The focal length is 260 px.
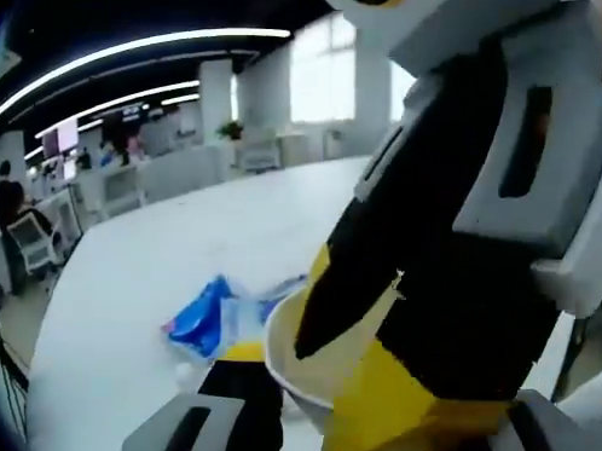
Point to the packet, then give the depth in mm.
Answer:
(206, 317), 309 mm

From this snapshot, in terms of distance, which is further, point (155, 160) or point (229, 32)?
point (229, 32)

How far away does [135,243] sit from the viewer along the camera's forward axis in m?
0.611

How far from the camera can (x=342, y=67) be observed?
3.052m

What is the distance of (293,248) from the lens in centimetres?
50.6

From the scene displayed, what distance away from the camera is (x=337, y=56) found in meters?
3.049

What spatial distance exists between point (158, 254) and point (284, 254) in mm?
311

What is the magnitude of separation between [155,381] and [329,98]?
12.656 feet

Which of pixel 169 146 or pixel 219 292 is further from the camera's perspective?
pixel 169 146

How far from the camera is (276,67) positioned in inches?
170.38

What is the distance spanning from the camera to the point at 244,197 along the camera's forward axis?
0.857m

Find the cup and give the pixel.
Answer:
[279,357]

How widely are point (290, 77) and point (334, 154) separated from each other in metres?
2.050

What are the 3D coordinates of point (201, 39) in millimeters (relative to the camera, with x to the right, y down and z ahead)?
(-2049, -3383, 3590)

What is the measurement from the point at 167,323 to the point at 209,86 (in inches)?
226.94

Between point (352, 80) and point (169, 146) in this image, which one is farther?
point (352, 80)

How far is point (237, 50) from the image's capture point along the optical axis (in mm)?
4194

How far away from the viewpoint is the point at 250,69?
16.616 feet

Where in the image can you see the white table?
(143, 259)

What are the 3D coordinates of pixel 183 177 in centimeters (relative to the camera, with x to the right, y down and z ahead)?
(-66.0, -26.2, 129.9)
